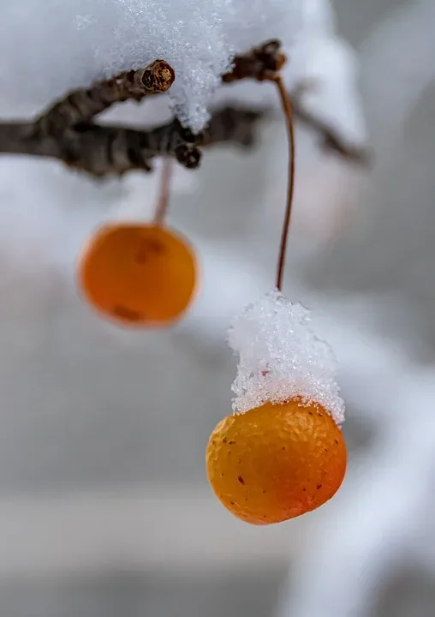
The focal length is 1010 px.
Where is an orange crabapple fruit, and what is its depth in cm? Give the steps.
Position in the image: (277, 460)
Opposite edges: (210, 481), (343, 441)
Apparent size = √((343 - 210)² + (481 - 441)²) = 139 px
True size ≈ 1.3 cm
Distance = focal length × true size / apparent size = 1010 × 1.3 / 139 = 9.4 cm
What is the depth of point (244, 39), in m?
0.102
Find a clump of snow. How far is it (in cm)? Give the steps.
Position in the image: (282, 357)
Opposite edges: (244, 311), (338, 422)
Apparent size = √((338 - 244)² + (422 - 311)²) = 145 px
True size ≈ 1.4 cm
Distance = focal length × true size / apparent size = 1010 × 1.4 / 145 = 9.8 cm
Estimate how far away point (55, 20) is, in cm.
10.2
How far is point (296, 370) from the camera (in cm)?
9.6
